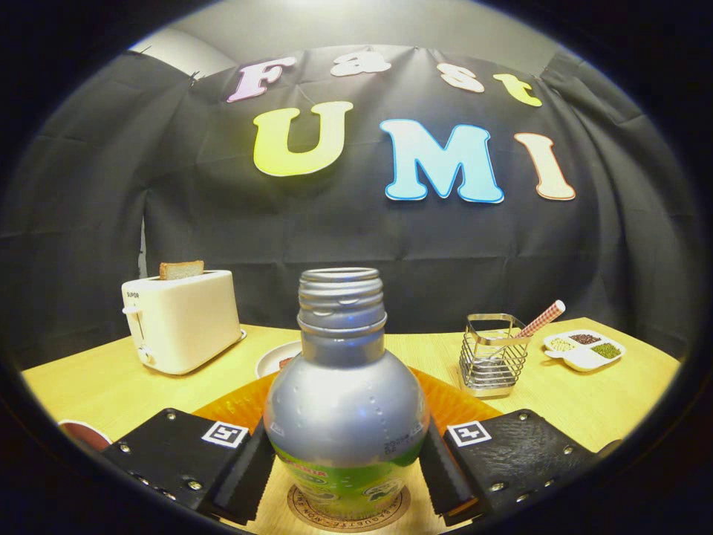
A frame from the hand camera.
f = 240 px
[request] The toaster at (x=180, y=320) is how far from the camera? In cm, please. Answer in JSON.
[reply] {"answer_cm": 26.5}
[request] Is the straw at (x=541, y=319) less than 47 cm away from where the picture was taken? Answer in JSON.
[reply] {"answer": true}
[request] Between the uncapped bottle at (x=344, y=402) and the white plate at (x=277, y=359), what's closest to the camera? Answer in JSON.
[reply] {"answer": "uncapped bottle"}
[request] Does the spot at (x=388, y=159) fall at a range of less than 41 cm from the camera? Answer in JSON.
[reply] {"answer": false}
[request] Estimate depth: the spot at (x=197, y=282). In cm, please. Answer in JSON.
[reply] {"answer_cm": 30.8}
[request] Tell me: the spot at (x=465, y=188) or the spot at (x=391, y=388), which is nearer the camera? Answer in JSON.
[reply] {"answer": "spot at (x=391, y=388)"}
